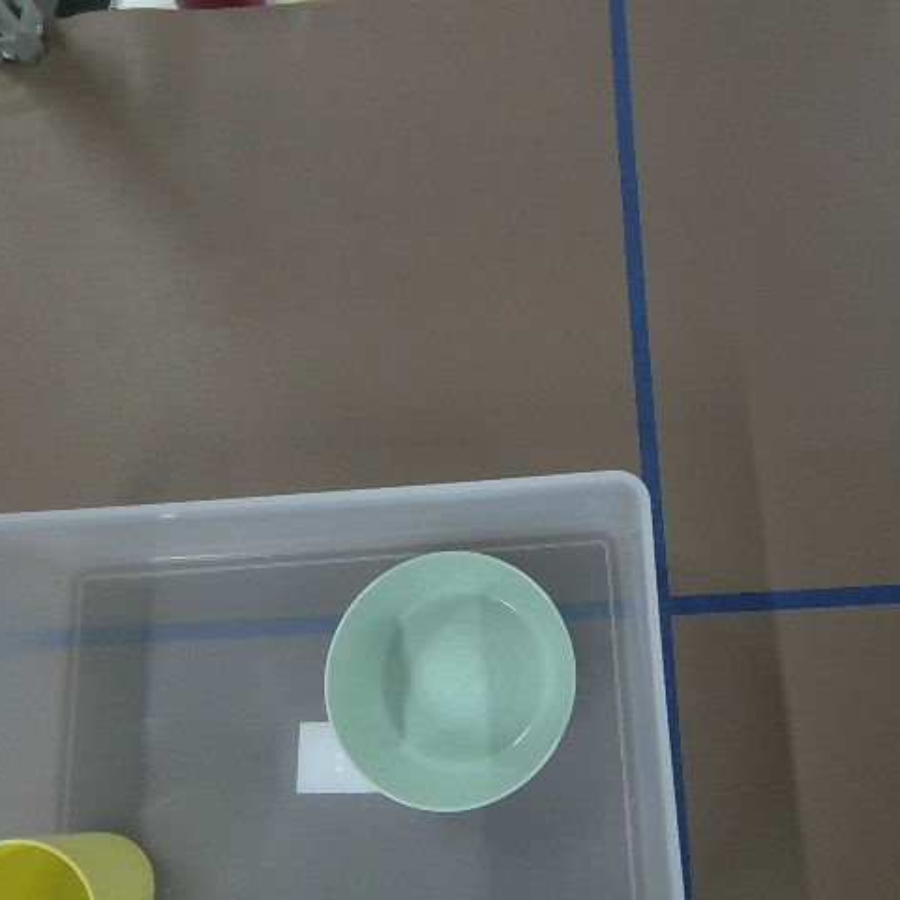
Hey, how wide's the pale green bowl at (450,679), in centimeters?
12.3 centimeters
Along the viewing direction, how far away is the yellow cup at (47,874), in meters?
0.408 meters
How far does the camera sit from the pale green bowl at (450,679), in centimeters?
45.4 centimeters
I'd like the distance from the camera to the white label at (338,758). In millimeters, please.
448 millimeters
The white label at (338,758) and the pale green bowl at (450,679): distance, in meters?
0.069 meters
